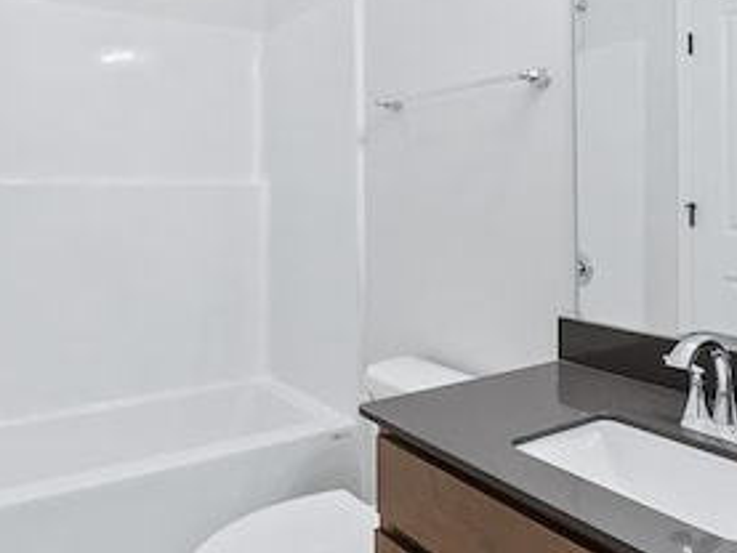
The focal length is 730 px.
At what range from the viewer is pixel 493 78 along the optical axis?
5.84 ft

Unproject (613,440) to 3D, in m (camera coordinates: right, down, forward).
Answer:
(0.42, 0.27, 1.28)

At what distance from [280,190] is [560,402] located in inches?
70.7

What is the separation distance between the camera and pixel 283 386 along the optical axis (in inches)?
117

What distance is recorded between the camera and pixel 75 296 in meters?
2.74

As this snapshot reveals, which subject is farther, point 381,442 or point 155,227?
point 155,227

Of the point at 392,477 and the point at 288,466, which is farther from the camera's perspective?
the point at 288,466

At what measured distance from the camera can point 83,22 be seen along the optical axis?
2.63 metres

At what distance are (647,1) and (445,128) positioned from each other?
0.70m

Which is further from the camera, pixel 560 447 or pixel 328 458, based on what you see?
pixel 328 458

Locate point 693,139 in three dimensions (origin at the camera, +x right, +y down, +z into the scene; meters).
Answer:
(0.63, -0.27, 1.37)

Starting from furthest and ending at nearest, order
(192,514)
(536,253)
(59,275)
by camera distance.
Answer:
(59,275)
(192,514)
(536,253)

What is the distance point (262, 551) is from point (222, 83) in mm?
1889

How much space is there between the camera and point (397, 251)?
7.36ft

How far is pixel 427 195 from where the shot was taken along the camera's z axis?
6.86 ft

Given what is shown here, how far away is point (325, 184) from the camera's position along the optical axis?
8.50ft

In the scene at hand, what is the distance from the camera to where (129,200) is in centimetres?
280

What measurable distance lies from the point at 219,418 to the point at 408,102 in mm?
1561

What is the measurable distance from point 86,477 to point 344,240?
1.01 m

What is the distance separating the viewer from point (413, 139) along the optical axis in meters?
2.12

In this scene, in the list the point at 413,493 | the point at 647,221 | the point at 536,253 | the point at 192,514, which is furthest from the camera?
the point at 192,514

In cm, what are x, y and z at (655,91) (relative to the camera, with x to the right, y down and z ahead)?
(58, -37, 141)

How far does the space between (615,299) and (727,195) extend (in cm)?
33
